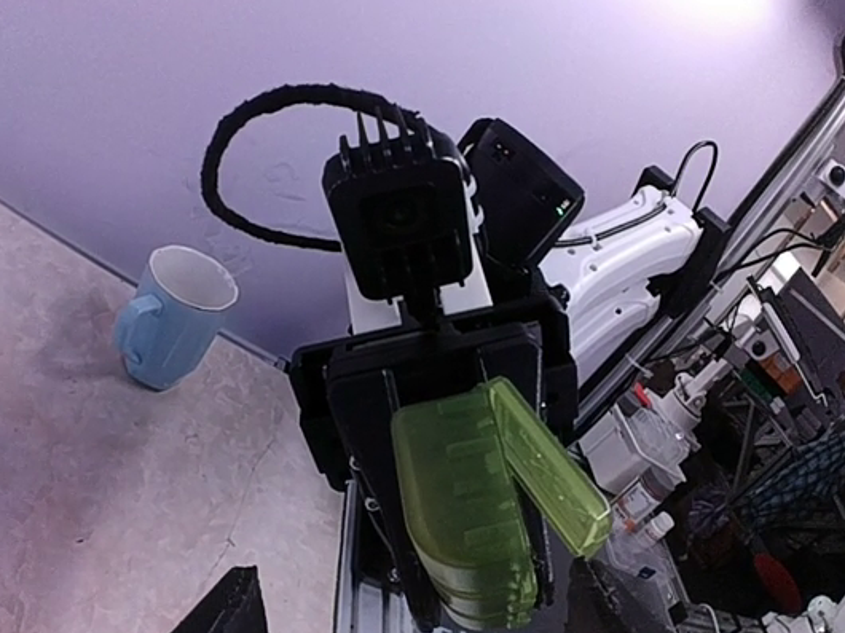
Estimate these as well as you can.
Operator: In order to align with the blue mug, should the arm translate left or right?
A) left
B) right
Robot: A)
Operator: How far ahead of the fingertips, along the gripper's axis, is the blue mug?
A) 159 millimeters
B) 1222 millimeters
C) 619 millimeters
D) 314 millimeters
Robot: D)
